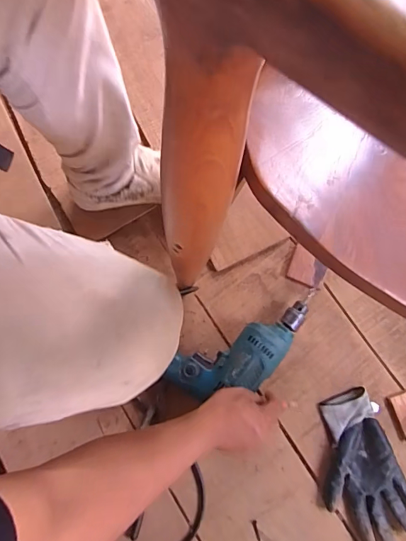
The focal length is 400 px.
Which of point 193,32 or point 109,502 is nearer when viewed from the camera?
point 193,32

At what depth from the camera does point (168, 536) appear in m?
0.65

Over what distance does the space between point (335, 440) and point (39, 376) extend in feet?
1.68

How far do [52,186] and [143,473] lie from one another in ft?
1.64

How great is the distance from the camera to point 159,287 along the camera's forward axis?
0.36 metres

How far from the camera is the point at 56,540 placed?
348 millimetres

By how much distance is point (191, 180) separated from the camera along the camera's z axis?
157 millimetres

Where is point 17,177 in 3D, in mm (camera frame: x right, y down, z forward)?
(-335, -174, 712)

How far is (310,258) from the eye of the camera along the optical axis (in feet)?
2.32

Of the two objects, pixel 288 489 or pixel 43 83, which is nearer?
pixel 43 83

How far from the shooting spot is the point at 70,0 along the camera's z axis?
0.32 m

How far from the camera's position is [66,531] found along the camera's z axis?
357 millimetres

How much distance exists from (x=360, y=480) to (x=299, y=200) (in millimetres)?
570

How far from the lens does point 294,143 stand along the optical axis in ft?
0.88

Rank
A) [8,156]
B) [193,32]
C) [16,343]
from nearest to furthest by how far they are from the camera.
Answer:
1. [193,32]
2. [16,343]
3. [8,156]

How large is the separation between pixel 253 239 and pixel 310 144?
1.416 ft

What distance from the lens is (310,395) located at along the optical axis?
689 millimetres

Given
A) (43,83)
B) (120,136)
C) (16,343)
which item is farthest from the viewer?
(120,136)

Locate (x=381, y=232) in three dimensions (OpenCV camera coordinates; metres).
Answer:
(0.120, -0.028, 0.268)

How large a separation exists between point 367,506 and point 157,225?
21.82 inches

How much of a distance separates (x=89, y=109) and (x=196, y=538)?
63.9 centimetres

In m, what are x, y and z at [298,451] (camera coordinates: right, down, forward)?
(0.152, 0.280, 0.680)

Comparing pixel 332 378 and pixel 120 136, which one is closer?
pixel 120 136
